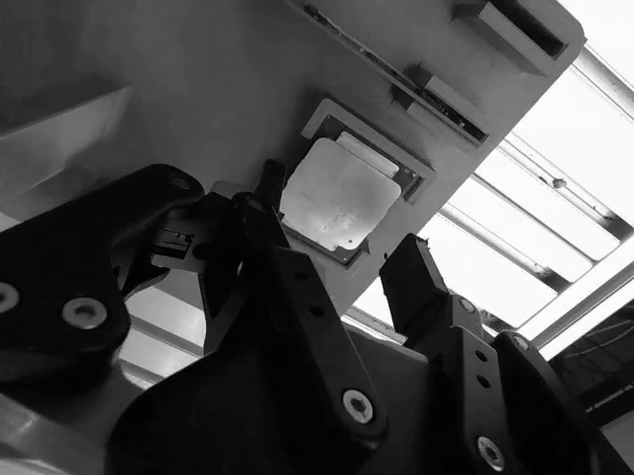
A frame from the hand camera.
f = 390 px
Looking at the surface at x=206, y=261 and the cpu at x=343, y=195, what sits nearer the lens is the surface at x=206, y=261.
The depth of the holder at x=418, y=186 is 166 mm.
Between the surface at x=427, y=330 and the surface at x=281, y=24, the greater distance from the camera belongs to the surface at x=281, y=24.
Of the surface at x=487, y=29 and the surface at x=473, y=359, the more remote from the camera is the surface at x=487, y=29.
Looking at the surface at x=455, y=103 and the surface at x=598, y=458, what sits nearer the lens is the surface at x=598, y=458.
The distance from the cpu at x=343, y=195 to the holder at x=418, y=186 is 32 mm.
